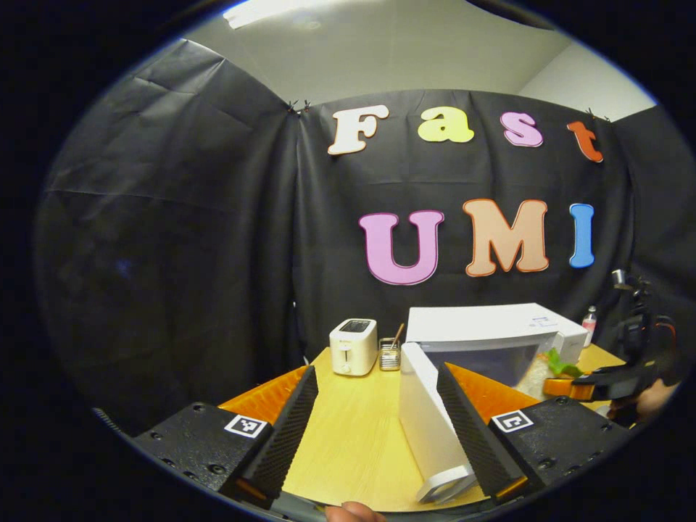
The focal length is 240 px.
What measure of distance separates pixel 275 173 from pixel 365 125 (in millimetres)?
433

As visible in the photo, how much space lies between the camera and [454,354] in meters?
0.379

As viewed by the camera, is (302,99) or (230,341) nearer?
(230,341)

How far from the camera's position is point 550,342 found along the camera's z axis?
302 mm

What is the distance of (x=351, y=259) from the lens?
0.868 metres

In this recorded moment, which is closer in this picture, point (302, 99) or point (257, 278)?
point (257, 278)

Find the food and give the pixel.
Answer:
(560, 366)

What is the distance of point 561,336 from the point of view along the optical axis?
0.916ft

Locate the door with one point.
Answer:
(427,413)

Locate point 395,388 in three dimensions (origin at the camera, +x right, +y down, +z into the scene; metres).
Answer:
(0.125, 0.413, 0.555)

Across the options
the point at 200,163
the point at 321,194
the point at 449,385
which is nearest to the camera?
the point at 449,385

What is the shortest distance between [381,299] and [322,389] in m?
0.425

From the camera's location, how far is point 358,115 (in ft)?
2.712

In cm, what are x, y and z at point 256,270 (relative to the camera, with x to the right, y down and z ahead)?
(-31.6, 3.3, 75.1)

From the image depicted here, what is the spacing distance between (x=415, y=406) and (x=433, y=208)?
2.285 ft

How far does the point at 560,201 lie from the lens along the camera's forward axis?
58.0 centimetres

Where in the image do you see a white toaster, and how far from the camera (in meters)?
(354,346), 0.628 meters

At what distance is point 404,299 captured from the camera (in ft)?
2.651

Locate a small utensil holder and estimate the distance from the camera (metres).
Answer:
(388, 354), 0.707 metres

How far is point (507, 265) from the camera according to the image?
2.212 feet

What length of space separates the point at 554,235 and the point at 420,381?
804 mm
